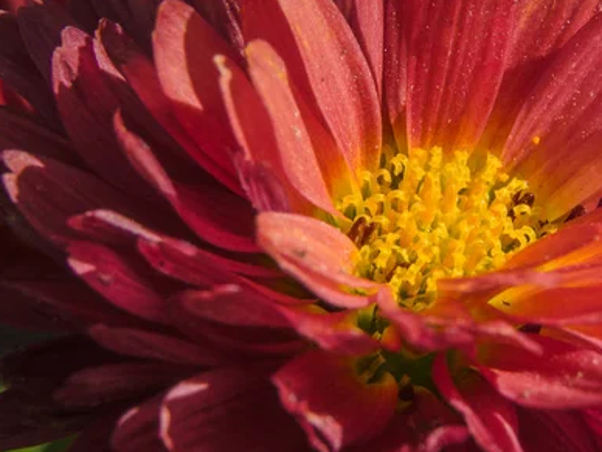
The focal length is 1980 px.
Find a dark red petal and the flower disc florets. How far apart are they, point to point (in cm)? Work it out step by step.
Dark red petal: at (315, 61), depth ≈ 13.7 cm
Flower disc florets: at (438, 219), depth ≈ 14.8 cm
Difference across the image ≈ 1.4 cm
Depth difference = 14.8 − 13.7 = 1.1 cm
Total distance = √(difference across the image² + depth difference²) = √(1.4² + 1.1²) = 1.8 cm
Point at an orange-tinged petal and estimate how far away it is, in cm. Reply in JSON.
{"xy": [450, 10], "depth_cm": 14.3}
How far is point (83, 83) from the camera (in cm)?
13.0
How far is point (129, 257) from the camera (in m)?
0.12
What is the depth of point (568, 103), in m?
0.15
